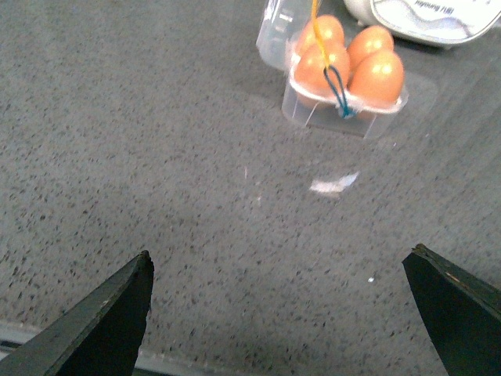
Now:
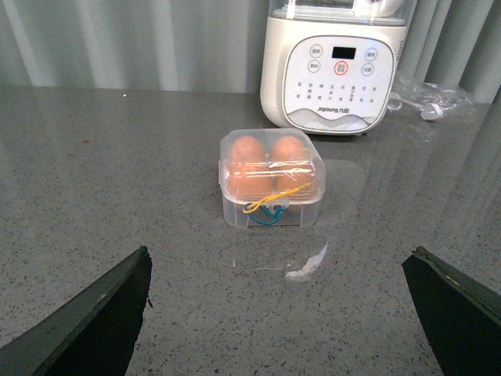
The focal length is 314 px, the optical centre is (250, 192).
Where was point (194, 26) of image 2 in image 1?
out of view
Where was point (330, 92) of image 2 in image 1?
out of view
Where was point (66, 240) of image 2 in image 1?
[110, 98]
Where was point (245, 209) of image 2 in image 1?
[310, 104]
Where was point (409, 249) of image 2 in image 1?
[479, 189]
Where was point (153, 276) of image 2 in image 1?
[200, 154]
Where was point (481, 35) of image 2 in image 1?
out of view
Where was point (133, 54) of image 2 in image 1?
out of view
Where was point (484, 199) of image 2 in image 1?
out of view
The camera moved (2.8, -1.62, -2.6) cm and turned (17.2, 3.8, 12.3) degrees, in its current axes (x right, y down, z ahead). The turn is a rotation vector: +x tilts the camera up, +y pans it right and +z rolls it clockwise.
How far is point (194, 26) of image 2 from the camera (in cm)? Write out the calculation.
Match in image 1: out of view, so can't triangulate
Depth by eye: about 64.3 cm
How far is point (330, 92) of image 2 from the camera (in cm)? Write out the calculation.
Match in image 1: out of view, so can't triangulate
Depth by eye: about 44.0 cm
